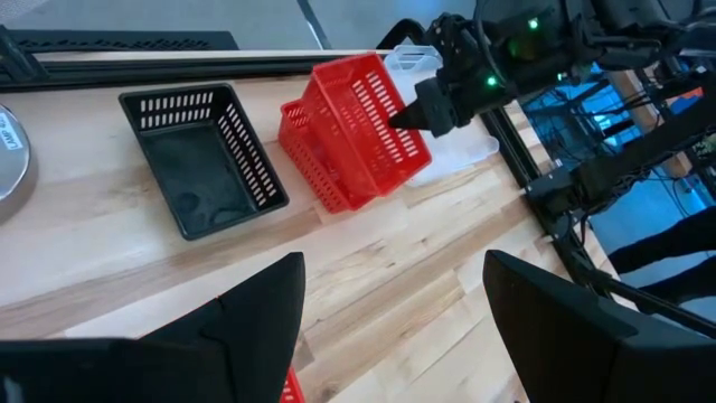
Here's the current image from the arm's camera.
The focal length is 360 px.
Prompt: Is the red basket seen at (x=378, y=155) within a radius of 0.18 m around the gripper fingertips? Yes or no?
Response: no

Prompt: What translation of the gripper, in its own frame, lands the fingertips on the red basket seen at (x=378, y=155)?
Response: 0.012 m right; 0.048 m down; 0.388 m forward

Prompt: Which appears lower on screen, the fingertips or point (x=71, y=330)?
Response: point (x=71, y=330)

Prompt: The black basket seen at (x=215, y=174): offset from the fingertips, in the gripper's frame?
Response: 0.178 m left; 0.052 m down; 0.303 m forward

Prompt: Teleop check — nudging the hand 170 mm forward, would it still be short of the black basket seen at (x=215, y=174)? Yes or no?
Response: yes

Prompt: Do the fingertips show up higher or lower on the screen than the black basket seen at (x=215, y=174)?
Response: lower

